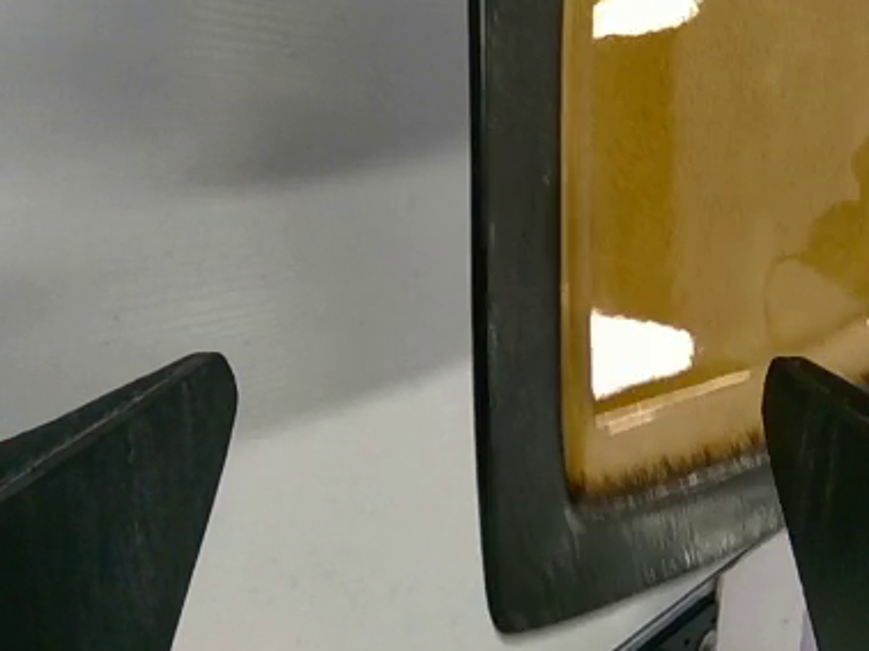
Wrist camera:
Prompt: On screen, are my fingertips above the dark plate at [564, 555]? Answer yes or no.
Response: Yes

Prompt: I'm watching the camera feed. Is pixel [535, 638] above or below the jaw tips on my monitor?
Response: Below

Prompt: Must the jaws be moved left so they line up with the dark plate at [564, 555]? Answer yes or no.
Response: No

